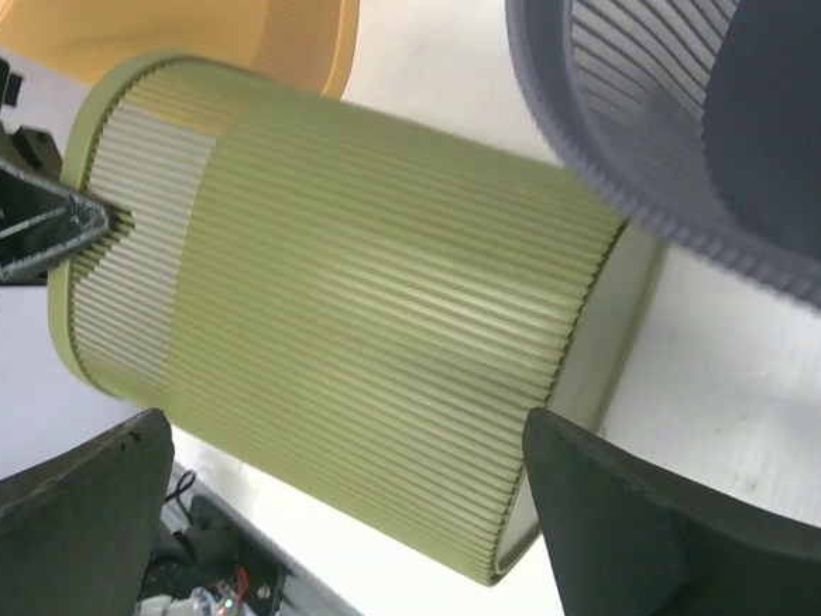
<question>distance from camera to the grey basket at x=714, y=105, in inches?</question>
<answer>Around 7.9 inches.</answer>
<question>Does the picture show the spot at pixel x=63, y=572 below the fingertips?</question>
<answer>Yes.</answer>
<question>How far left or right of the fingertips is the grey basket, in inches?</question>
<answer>Right by 4.9 inches.</answer>
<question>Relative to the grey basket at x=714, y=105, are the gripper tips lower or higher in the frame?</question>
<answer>Lower.</answer>
